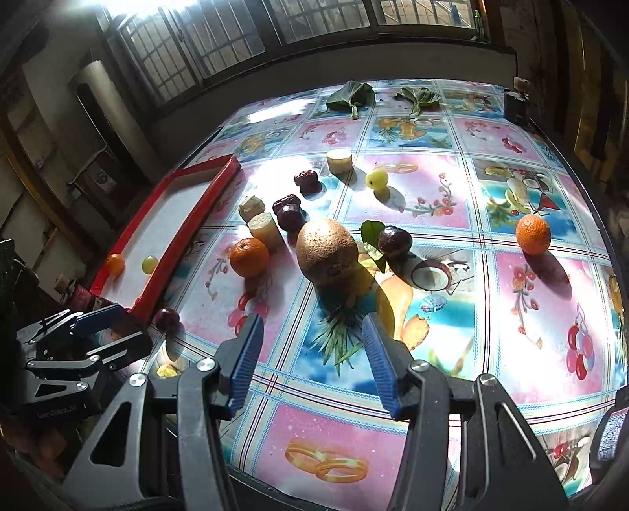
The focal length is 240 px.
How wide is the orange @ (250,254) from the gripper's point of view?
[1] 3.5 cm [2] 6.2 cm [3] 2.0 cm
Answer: 1
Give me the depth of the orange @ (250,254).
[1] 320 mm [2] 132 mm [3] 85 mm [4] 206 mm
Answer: 4
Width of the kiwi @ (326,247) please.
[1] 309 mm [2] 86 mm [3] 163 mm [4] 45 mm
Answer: 4
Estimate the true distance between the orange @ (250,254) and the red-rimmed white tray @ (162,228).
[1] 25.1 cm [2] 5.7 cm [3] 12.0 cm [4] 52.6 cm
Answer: 1
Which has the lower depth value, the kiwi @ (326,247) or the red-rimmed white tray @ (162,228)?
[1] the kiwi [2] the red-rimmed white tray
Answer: 1
